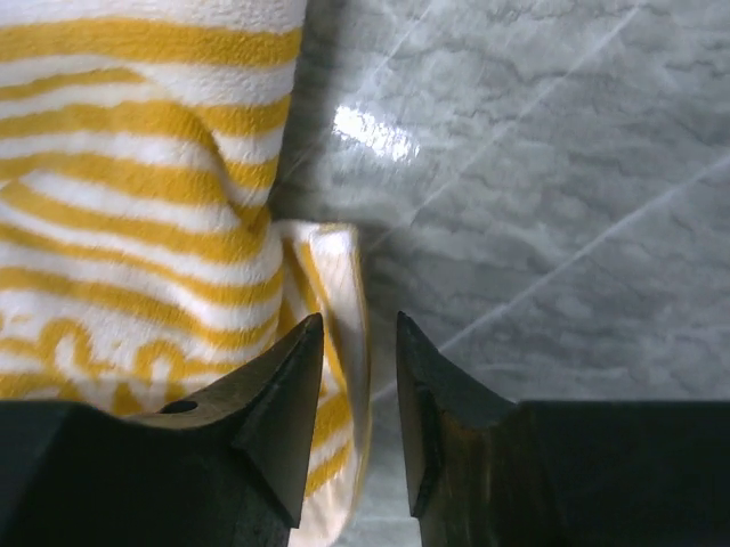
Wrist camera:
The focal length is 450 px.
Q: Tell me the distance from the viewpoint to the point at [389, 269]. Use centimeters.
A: 14.7 centimeters
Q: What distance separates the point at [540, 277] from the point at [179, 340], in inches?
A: 4.5 inches
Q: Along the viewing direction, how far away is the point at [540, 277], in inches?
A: 5.2 inches
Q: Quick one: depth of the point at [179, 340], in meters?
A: 0.146 meters
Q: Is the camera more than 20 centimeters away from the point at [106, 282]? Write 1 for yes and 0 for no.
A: 0
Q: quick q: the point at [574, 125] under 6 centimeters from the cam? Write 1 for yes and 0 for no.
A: 0
